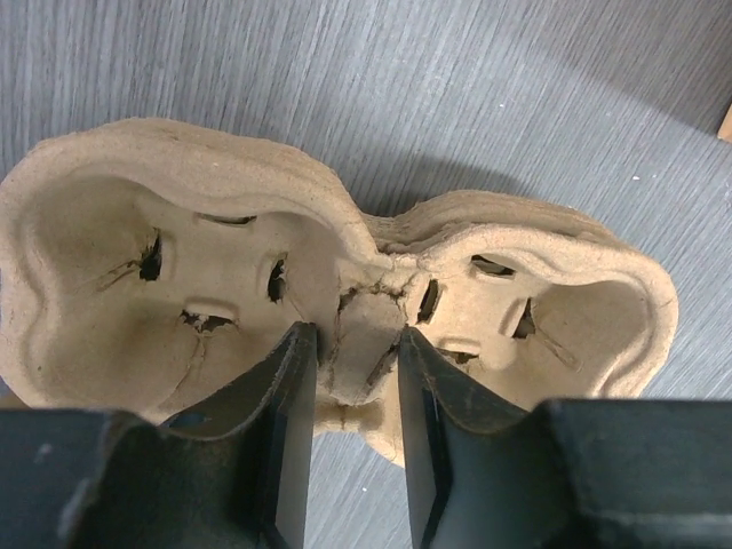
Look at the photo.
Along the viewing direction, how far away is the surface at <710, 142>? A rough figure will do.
21cm
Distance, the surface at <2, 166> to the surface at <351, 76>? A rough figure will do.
14cm
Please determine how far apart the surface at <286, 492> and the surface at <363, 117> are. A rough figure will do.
15cm
